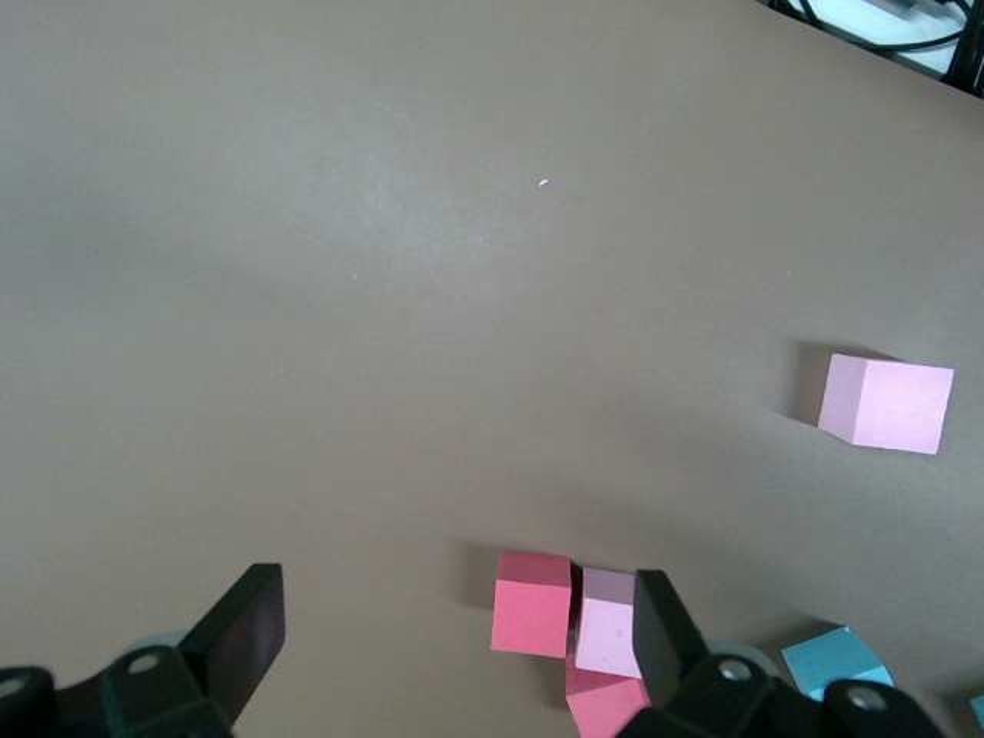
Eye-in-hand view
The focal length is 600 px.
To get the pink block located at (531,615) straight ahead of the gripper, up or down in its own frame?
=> down
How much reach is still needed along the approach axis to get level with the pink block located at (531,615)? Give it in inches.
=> 11.7 in
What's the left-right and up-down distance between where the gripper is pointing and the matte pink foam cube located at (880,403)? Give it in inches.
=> right 11.3 in; up 0.7 in
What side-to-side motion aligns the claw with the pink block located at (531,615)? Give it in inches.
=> right 1.5 in
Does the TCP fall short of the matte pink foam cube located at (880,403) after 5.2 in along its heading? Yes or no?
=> yes
